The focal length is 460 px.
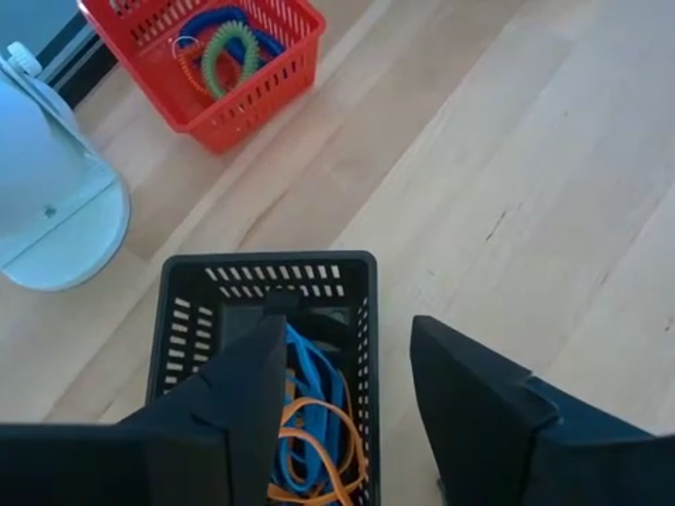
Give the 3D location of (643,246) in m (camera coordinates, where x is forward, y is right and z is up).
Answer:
(0.268, 0.172, 0.004)

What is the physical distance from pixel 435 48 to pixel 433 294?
0.18m

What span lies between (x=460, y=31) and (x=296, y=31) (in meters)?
0.12

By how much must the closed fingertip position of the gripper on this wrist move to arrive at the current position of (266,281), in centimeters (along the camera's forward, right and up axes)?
(14.3, -4.2, 0.4)

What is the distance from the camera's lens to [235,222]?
0.986 ft

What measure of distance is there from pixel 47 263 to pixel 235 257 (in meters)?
0.16

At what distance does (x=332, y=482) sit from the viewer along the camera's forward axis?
21.9cm

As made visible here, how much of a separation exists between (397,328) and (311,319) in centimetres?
5.0

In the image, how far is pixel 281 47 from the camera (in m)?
0.31

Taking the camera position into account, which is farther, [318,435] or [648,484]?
[318,435]

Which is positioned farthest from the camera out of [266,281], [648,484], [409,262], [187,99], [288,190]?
[187,99]

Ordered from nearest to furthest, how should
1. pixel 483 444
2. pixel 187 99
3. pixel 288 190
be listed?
pixel 483 444 < pixel 288 190 < pixel 187 99

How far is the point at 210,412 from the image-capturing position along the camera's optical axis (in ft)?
0.20

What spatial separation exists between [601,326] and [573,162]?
0.10 m

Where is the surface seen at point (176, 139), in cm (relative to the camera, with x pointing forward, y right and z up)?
(32.7, -11.9, 8.3)

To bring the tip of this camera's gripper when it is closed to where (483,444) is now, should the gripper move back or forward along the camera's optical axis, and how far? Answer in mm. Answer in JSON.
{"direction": "back", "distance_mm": 37}

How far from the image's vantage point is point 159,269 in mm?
296

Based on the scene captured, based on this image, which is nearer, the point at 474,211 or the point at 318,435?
the point at 318,435

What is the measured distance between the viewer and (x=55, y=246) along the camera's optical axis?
0.30 meters

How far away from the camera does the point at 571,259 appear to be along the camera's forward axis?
0.27 meters

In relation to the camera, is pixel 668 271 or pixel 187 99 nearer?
pixel 668 271

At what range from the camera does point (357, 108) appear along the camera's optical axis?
1.042 feet

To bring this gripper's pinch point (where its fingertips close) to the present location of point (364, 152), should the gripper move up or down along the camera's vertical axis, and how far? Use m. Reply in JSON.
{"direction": "up", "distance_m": 0.087}

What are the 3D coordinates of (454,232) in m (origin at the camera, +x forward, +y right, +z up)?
(0.283, 0.071, 0.012)

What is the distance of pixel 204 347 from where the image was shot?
0.857ft

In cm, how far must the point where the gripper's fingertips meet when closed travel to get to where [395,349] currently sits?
16.1

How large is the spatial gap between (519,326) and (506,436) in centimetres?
21.1
